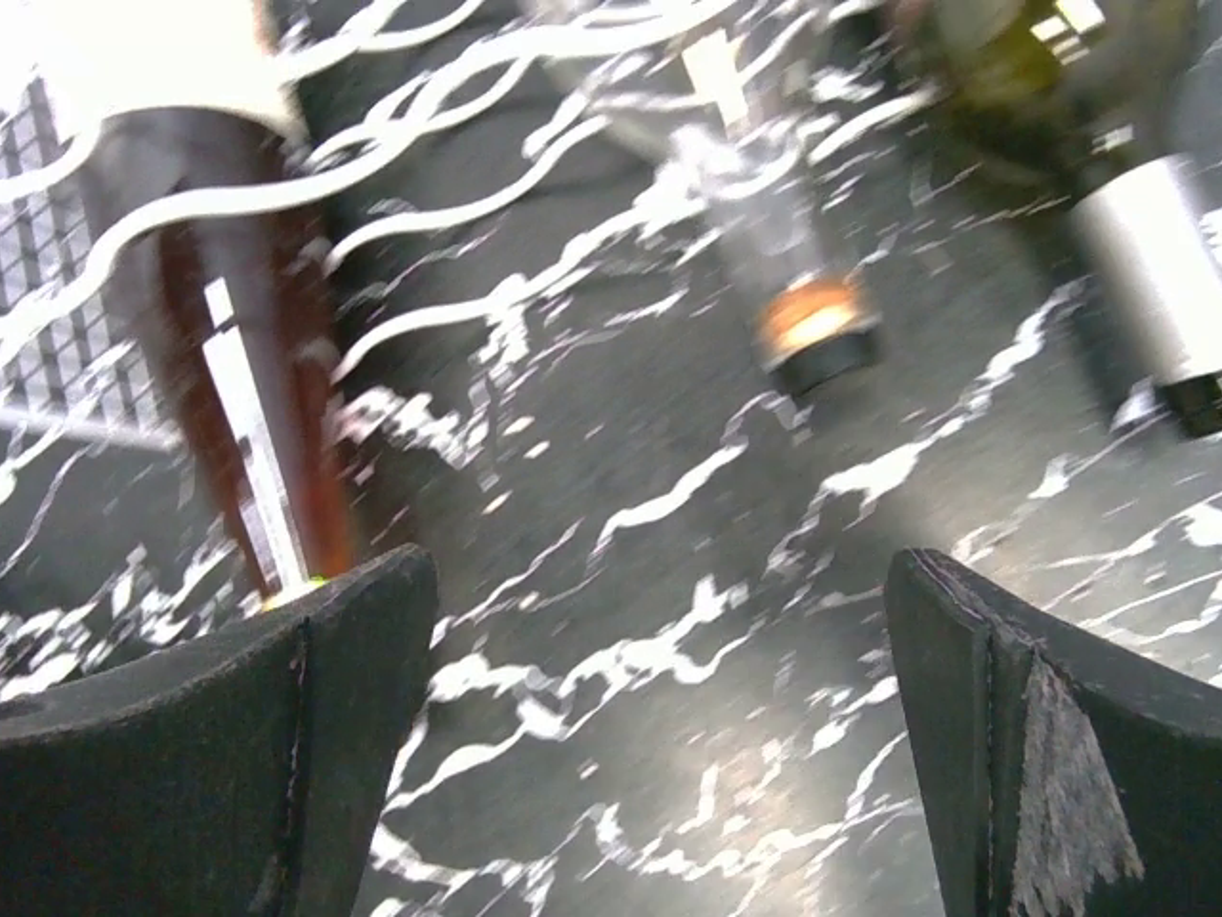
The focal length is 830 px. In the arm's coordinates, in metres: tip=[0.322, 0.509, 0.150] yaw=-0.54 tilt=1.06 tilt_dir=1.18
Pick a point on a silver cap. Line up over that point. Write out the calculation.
Silver cap: at (1171, 287)
Spot straight below the gripper: (778, 585)
Error right in the picture ~ 0.109 m
Error up in the picture ~ 0.070 m
Picture right, in the arm's axes = (cos(yaw), sin(yaw)) = (cos(-0.54), sin(-0.54)) = (0.858, -0.514)
Picture up, in the arm's axes = (-sin(yaw), cos(yaw)) = (0.514, 0.858)
Move = error right * picture right + error up * picture up = 0.109 * (0.858, -0.514) + 0.070 * (0.514, 0.858) = (0.130, 0.004) m
New position = tip + move = (0.322, 0.509) + (0.130, 0.004) = (0.452, 0.513) m
Distance to move = sqrt(0.130**2 + 0.004**2) = 0.130 m
Lined up before moving (within 0.02 m)? 0.130 >= 0.02, so no
